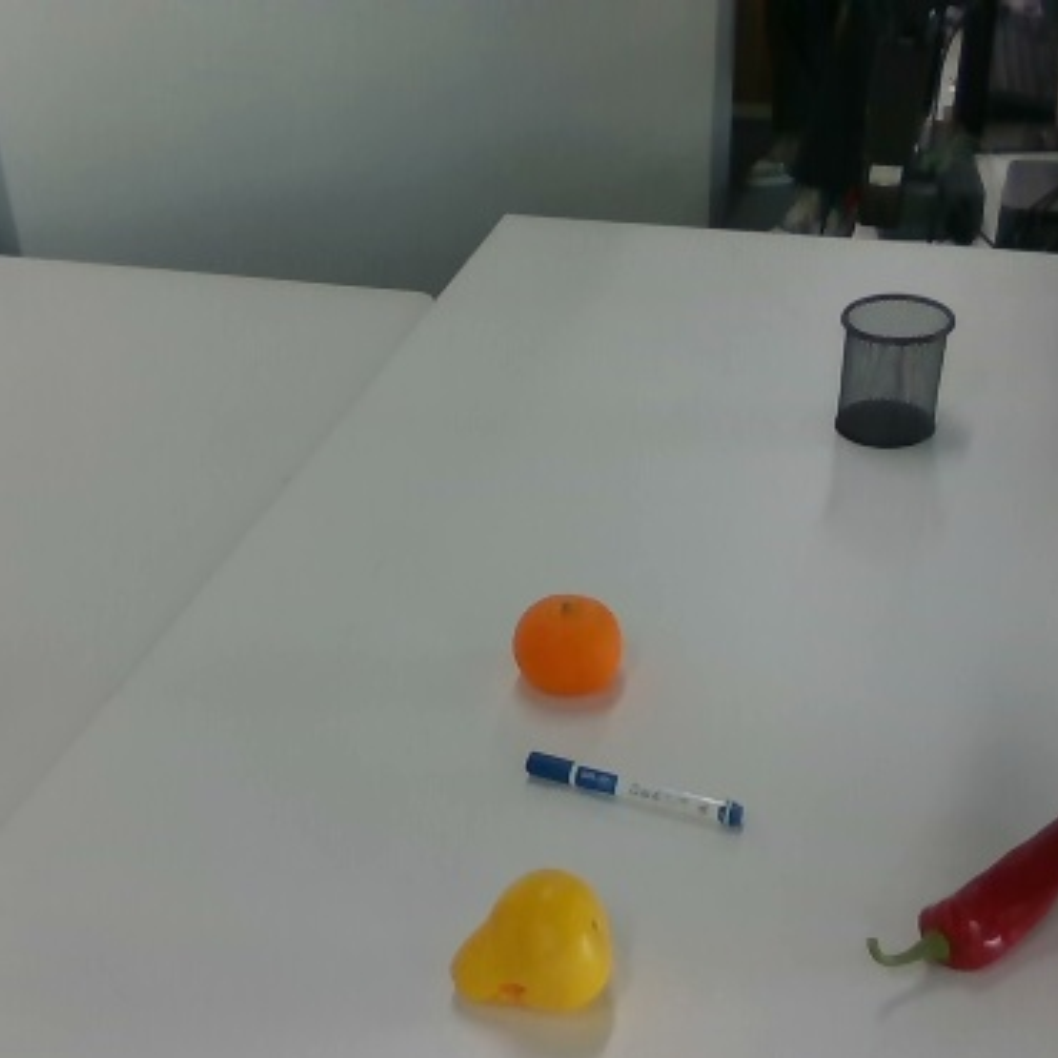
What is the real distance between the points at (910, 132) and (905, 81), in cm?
2.6
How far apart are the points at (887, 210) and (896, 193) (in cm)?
1.1
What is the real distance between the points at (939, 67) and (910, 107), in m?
0.05
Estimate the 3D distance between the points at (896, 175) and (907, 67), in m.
0.06
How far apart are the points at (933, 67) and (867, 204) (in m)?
0.08
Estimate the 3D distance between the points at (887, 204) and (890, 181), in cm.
1.3
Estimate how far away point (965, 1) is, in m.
0.92
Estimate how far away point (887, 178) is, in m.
0.96
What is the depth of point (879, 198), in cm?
96.0
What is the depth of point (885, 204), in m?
0.96
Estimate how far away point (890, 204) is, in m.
0.96
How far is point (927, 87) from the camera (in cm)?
94.4
